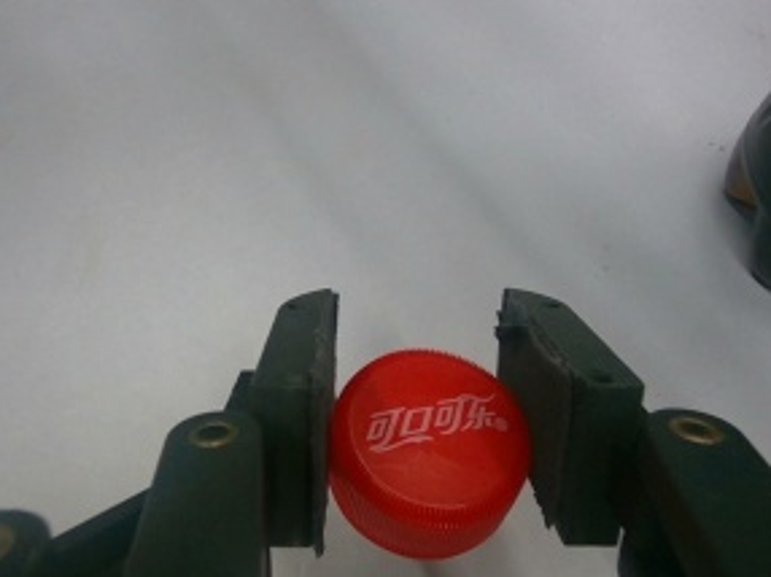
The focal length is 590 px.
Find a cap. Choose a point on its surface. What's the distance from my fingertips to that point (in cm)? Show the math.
Where the fingertips would meet: pixel (411, 349), depth: about 11.2 cm
Cap: pixel (429, 454), depth: about 8.0 cm
Ahead = object depth - fingertip depth = 8.0 - 11.2 = -3.2 cm
Right of the fingertips: about 0.0 cm
Down from the fingertips: about 1.2 cm
Total distance = sqrt(ahead^2 + right^2 + down^2) = sqrt((-3.2)^2 + 0.0^2 + 1.2^2) = 3.4 cm
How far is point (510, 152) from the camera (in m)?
0.157
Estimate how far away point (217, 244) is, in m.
0.151
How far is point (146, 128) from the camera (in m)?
0.170
